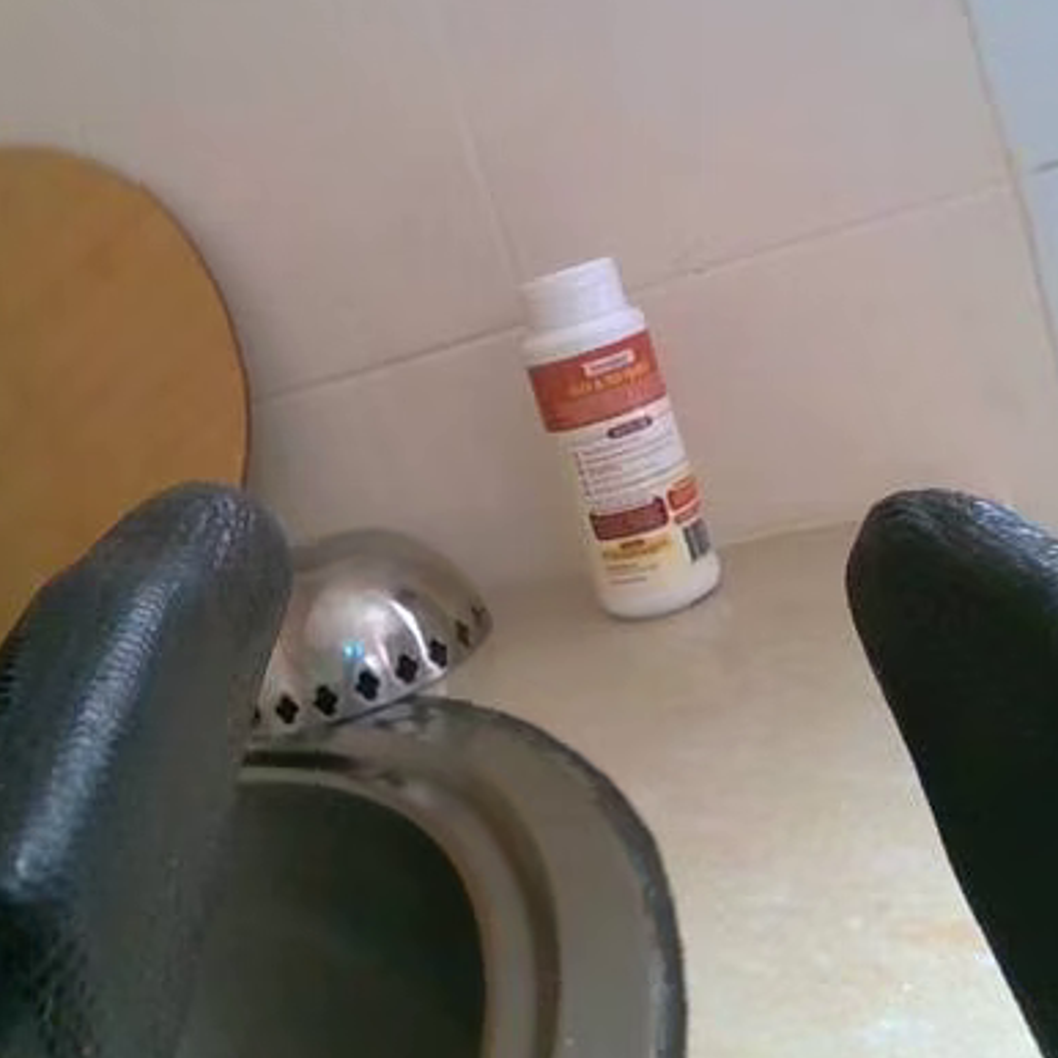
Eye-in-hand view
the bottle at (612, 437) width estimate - 4.3 centimetres.
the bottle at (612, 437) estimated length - 13.5 centimetres.
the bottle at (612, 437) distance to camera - 41.5 centimetres.
